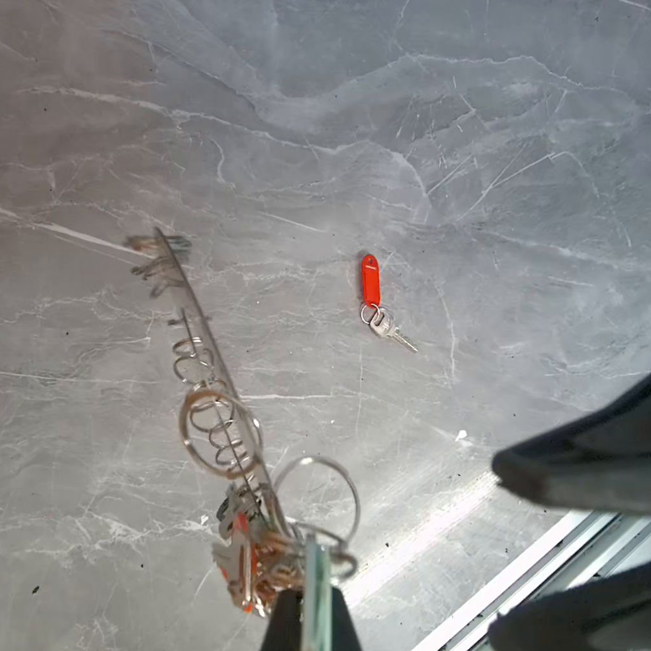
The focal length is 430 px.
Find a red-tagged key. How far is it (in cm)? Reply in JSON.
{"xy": [371, 288], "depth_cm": 40.8}
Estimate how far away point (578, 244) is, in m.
0.460
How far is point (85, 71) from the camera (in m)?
0.390
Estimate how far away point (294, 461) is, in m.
0.388
